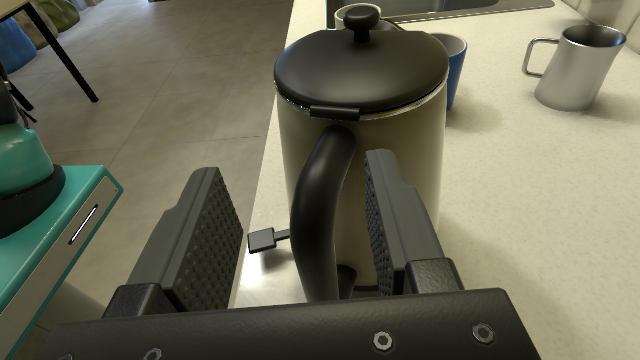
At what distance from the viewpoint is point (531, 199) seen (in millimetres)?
364

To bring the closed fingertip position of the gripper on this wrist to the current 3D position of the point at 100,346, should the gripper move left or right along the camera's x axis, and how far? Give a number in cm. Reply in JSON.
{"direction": "left", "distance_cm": 3.5}

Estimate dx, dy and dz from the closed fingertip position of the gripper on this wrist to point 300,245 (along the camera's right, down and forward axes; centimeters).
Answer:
(-0.1, 2.7, 3.1)

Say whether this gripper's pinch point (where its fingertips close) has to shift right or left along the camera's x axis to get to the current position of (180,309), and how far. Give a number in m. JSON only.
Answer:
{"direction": "left", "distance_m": 0.029}

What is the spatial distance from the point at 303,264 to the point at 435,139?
0.404 ft

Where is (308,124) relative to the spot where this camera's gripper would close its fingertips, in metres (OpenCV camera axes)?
(0.002, -0.041, 0.069)

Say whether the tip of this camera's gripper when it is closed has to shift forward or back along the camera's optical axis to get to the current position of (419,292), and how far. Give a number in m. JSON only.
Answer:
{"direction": "back", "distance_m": 0.061}

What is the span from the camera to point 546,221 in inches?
13.48

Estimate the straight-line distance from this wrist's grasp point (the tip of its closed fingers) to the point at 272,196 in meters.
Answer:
0.285

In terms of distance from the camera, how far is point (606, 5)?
0.591 meters

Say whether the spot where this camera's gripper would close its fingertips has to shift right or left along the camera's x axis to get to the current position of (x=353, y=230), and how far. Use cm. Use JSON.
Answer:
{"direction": "right", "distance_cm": 3.5}

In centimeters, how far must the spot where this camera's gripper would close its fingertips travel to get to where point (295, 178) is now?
11.7

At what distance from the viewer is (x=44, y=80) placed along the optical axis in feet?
9.536

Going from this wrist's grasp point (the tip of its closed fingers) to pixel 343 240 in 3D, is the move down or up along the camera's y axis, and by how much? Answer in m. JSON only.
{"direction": "down", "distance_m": 0.043}

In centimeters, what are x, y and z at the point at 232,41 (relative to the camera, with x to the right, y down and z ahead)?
(-83.0, -131.4, 303.3)

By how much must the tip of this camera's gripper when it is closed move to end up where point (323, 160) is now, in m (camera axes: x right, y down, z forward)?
(0.011, -0.016, 0.035)

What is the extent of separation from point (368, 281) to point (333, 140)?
0.549 ft

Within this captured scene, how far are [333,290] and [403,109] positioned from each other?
0.380ft

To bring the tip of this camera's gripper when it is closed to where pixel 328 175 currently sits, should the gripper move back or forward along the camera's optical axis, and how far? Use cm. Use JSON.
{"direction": "forward", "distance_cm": 3.1}

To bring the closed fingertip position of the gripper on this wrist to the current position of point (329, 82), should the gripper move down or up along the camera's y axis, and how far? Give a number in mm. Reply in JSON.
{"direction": "up", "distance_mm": 65}
